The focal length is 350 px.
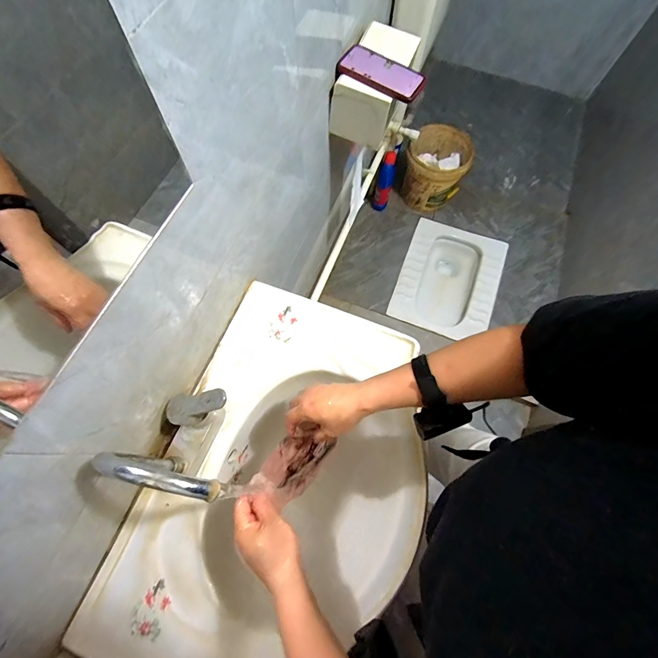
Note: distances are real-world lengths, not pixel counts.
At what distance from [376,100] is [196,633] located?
36.60 inches

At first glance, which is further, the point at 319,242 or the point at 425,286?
the point at 425,286

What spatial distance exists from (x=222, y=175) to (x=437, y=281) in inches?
48.82

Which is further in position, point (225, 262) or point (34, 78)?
point (34, 78)

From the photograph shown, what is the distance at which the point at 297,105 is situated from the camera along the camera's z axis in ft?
1.896

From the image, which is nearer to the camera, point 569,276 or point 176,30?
point 176,30

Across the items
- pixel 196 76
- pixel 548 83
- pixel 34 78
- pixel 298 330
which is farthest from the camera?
pixel 548 83

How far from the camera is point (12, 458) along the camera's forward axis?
0.299 metres

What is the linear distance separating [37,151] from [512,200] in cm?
180.4

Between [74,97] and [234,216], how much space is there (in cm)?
98.9

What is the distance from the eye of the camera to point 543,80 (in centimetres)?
193.7

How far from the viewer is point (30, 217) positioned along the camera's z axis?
531 mm

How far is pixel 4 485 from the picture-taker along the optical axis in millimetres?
298

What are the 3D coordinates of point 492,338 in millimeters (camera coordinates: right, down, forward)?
(188, 11, 399)

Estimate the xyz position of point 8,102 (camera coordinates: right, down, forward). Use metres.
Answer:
(-0.912, -0.643, 0.990)

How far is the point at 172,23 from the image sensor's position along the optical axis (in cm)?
29.7

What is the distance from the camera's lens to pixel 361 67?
2.231 ft

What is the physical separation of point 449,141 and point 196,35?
138.5cm

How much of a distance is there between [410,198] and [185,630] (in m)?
1.574

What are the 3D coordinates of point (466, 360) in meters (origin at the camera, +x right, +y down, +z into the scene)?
(0.160, 0.036, 0.403)

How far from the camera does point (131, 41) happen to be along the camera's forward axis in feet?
0.860

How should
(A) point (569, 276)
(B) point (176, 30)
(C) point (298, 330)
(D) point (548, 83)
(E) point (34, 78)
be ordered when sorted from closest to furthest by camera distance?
1. (B) point (176, 30)
2. (C) point (298, 330)
3. (E) point (34, 78)
4. (A) point (569, 276)
5. (D) point (548, 83)

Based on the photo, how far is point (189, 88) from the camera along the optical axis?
33.8 cm
